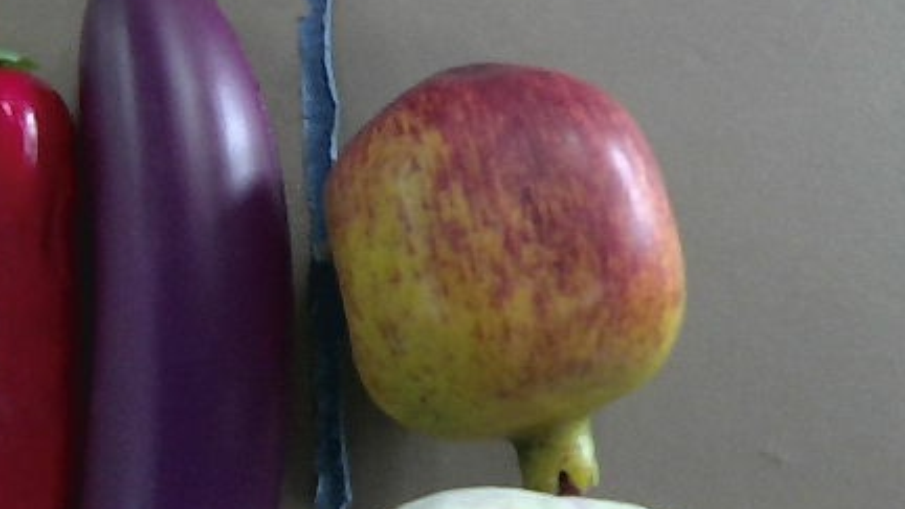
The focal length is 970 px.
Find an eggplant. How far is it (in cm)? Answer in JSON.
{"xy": [181, 156], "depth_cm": 20.1}
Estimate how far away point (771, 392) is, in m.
0.24
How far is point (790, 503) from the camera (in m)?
0.24
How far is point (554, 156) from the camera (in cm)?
17.5
